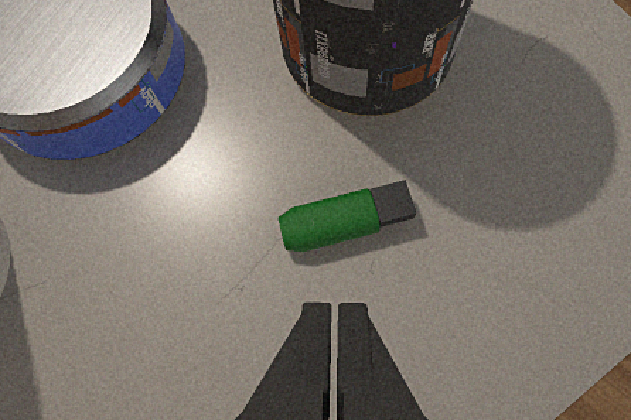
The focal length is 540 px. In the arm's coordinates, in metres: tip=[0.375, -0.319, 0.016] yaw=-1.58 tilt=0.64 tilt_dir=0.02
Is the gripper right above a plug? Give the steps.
Plug: pixel (345, 217)
Where the gripper would land, going straight down: (338, 354)
Error right in the image ≈ 0.002 m
Error up in the image ≈ 0.046 m
Image right, in the arm's axes = (cos(yaw), sin(yaw)) = (cos(-1.58), sin(-1.58)) = (-0.009, -1.000)
Image up, in the arm's axes = (-sin(yaw), cos(yaw)) = (1.000, -0.009)
Move = error right · image right + error up · image up = 0.002 · (-0.009, -1.000) + 0.046 · (1.000, -0.009) = (0.046, -0.002) m
New position = tip + move = (0.375, -0.319) + (0.046, -0.002) = (0.421, -0.321) m
Length of the move = √(0.046² + (-0.002)²) = 0.046 m
Lined up (within 0.02 m)? 0.046 ≥ 0.02, so no
